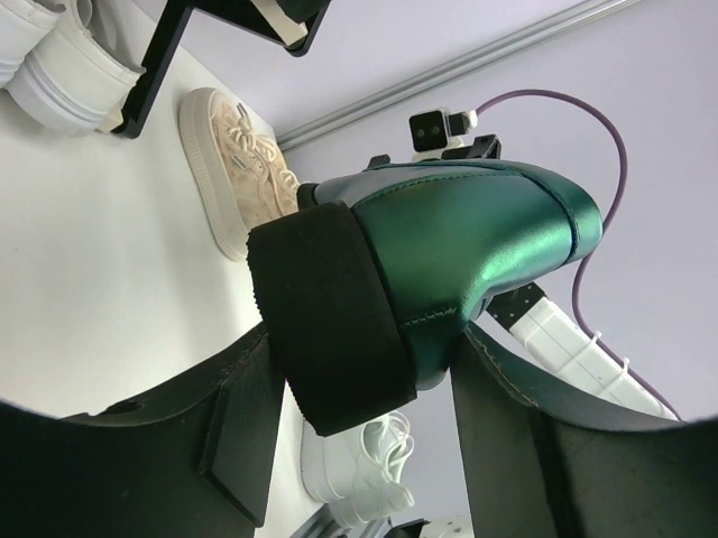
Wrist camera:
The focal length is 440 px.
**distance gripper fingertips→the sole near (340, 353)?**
About 0.039 meters.

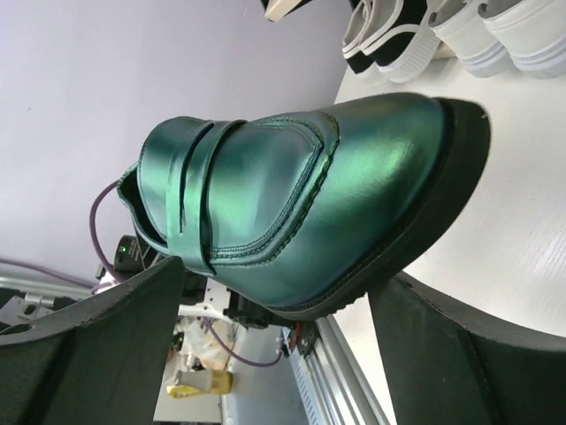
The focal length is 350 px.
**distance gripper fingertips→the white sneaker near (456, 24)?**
About 0.301 meters.

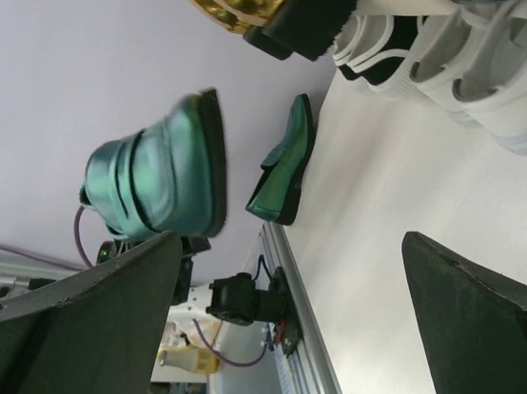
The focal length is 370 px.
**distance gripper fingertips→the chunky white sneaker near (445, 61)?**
About 0.269 meters.

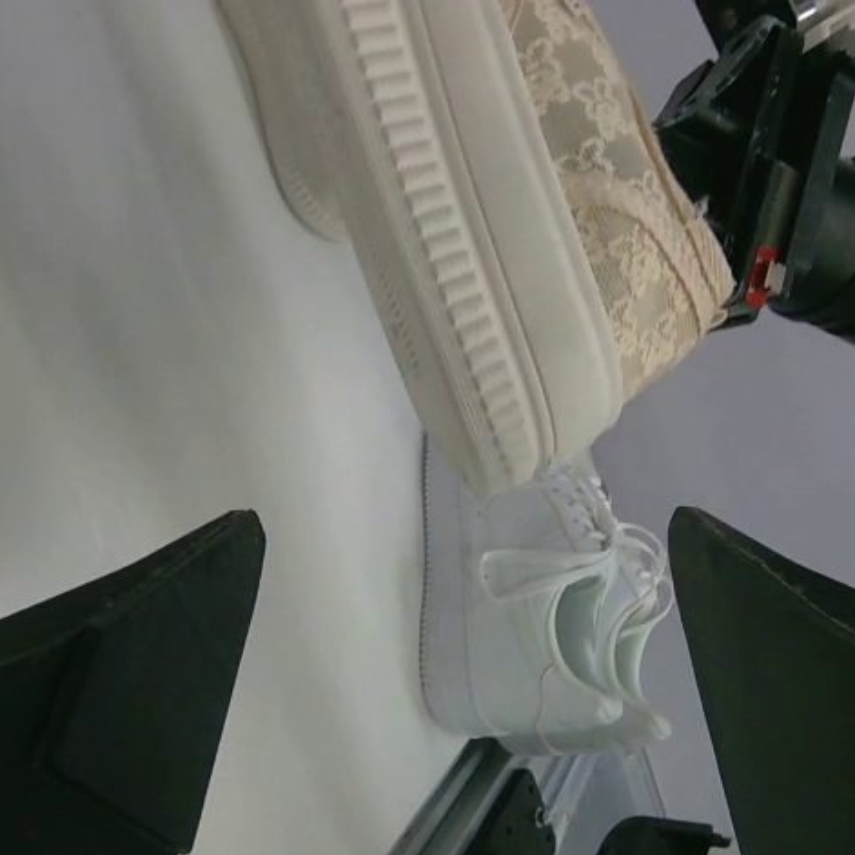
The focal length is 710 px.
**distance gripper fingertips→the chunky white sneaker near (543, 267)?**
About 0.059 meters.

